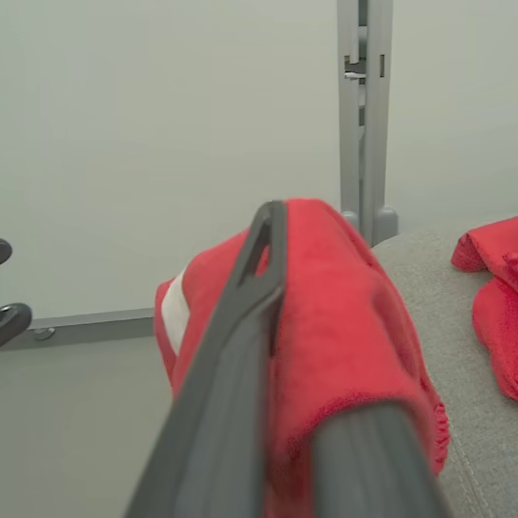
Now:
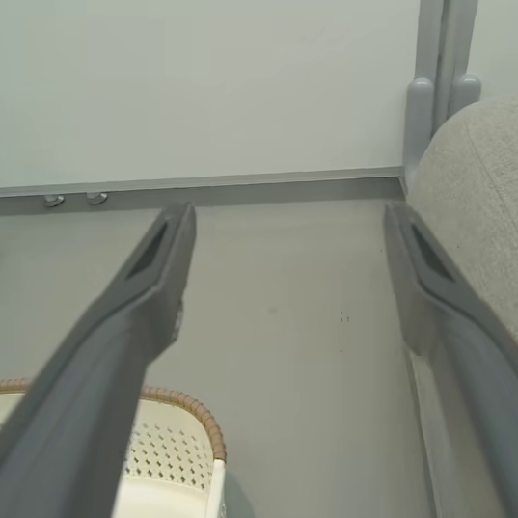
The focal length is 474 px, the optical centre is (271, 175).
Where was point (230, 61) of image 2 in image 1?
[179, 202]
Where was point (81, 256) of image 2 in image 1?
[27, 396]
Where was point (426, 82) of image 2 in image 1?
[352, 214]
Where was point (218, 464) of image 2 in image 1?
out of view
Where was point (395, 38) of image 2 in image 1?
[321, 179]
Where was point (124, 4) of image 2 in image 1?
[84, 156]
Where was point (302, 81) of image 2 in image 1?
[244, 217]
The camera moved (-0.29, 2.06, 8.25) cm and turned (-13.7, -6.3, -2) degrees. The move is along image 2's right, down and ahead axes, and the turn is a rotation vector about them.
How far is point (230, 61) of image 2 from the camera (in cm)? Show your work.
Same point in image 1: (179, 202)
Lens distortion: small
With the camera's turn undone = (179, 202) rotated by (13.7, 6.3, 2) degrees = (232, 86)
Shift in y = 86 - 61 = 25 px
Pixels from centre = 86 - 175 = -89 px
Depth = (focal length · move down - pixels from centre · move ahead) / shift = (474 · 2.06 - (-89) · 8.25) / 25 = (976.44 - (-734.25)) / 25 = 1710.69 / 25 = 68.4 cm
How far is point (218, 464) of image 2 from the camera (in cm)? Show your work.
Same point in image 1: out of view, so can't triangulate
Depth ≈ 34.7 cm
